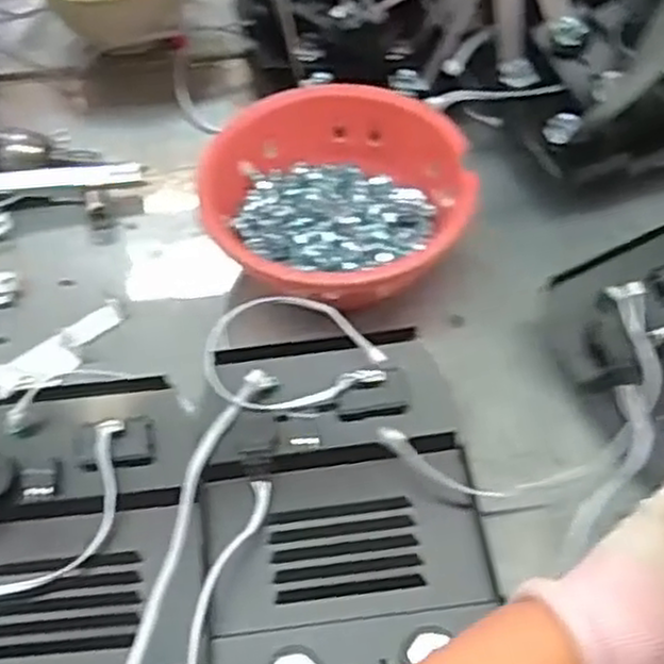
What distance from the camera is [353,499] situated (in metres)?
0.457

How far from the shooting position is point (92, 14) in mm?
693

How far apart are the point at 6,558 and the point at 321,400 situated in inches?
7.75

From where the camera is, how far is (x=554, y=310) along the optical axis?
518mm

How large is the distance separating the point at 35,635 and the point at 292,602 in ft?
0.453

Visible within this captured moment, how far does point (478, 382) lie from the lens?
1.681 feet

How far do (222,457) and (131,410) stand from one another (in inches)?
2.38

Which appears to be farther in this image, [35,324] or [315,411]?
[35,324]

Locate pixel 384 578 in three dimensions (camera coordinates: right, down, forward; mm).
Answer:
(28, 135, 436)

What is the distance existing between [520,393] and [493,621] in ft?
0.677

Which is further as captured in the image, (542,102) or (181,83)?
(181,83)

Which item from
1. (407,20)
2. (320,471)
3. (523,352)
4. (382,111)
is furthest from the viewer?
(407,20)

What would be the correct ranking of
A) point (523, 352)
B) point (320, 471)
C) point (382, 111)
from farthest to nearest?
1. point (382, 111)
2. point (523, 352)
3. point (320, 471)

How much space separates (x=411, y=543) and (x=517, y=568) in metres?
0.058

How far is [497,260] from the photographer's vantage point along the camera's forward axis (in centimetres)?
56.0

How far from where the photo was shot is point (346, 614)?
42.5cm

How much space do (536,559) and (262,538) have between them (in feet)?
0.487

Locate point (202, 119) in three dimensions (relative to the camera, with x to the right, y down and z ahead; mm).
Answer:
(-112, -180, 685)

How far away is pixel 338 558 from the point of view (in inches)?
17.42

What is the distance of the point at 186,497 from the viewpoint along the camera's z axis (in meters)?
0.435

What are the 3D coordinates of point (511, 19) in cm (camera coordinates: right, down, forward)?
(12.9, -22.6, 59.5)

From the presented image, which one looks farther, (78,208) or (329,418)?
(78,208)

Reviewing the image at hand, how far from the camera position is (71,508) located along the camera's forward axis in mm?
445
